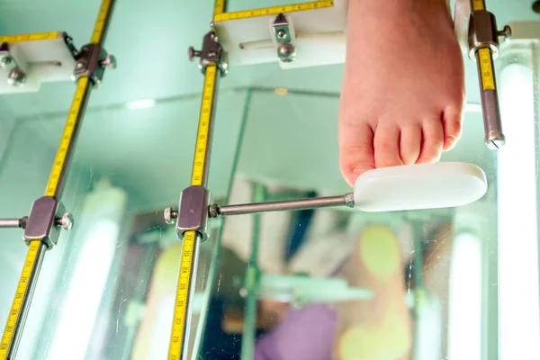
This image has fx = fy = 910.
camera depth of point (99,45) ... 70.5 cm.
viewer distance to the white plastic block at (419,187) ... 52.3 cm.
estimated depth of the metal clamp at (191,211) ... 58.2 cm.
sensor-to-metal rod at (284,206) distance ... 57.5 cm.
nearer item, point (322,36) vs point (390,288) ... Point (390,288).
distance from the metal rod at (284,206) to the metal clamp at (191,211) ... 6.1 cm.
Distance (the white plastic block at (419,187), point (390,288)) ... 7.8 cm.
